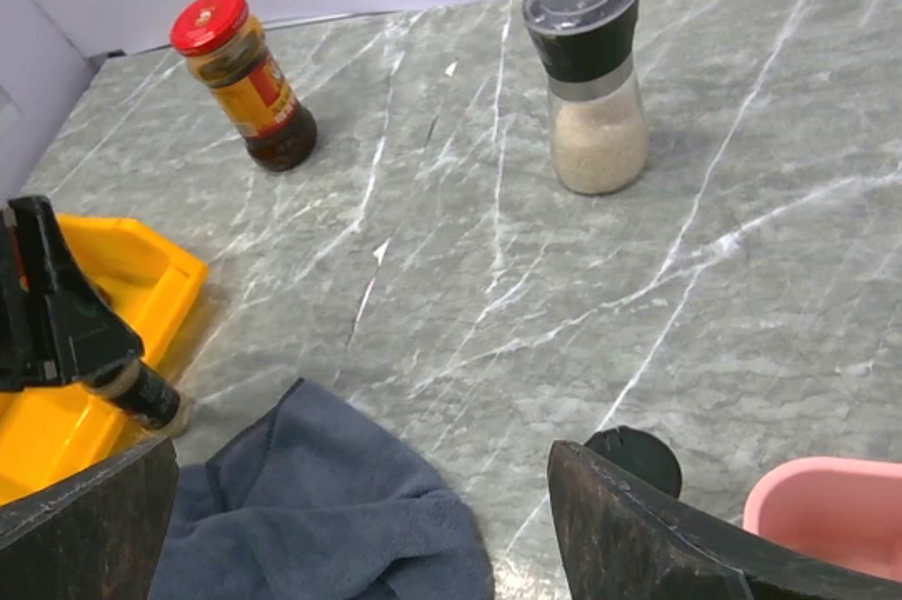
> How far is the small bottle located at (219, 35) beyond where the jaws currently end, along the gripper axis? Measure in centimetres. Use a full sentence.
The forward distance from the fingertips along the gripper's pointing direction to the small bottle located at (219, 35) is 41.2 centimeters.
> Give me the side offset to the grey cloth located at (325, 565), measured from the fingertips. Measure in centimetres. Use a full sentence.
The side offset from the fingertips to the grey cloth works out to 2.5 centimeters to the left.
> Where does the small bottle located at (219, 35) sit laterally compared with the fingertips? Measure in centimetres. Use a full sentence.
The horizontal offset in the image from the tool tip to the small bottle located at (219, 35) is 11.6 centimeters to the left.
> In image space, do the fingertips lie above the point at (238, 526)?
Yes.
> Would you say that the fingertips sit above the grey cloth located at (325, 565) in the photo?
Yes.
